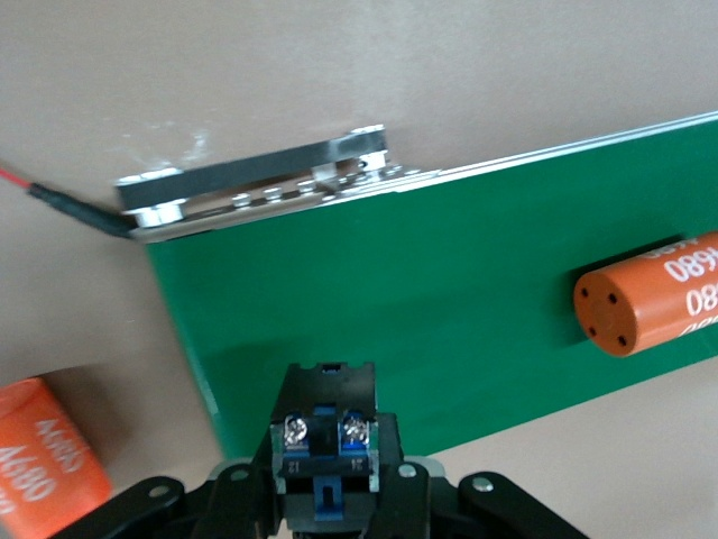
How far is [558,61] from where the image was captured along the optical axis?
0.881ft

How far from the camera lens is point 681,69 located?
0.290 m

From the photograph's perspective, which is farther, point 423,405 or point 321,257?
point 423,405

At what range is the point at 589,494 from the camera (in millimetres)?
396

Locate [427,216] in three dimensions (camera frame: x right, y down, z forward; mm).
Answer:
(30, -27, 202)

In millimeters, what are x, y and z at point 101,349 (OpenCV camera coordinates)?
(-153, 44, 254)

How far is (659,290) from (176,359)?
0.267 meters

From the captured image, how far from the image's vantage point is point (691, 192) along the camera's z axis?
233 millimetres

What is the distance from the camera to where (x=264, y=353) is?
204 millimetres

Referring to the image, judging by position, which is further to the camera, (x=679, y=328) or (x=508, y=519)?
(x=679, y=328)

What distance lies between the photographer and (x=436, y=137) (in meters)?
0.264

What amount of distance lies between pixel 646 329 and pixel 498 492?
0.145m

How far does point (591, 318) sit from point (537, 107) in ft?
0.452

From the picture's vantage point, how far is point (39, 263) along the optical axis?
0.761ft

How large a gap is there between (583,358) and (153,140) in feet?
0.870

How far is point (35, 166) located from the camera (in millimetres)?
218

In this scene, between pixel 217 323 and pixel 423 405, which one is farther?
pixel 423 405

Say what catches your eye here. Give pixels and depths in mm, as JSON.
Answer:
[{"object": "button", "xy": [325, 431], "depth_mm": 115}]
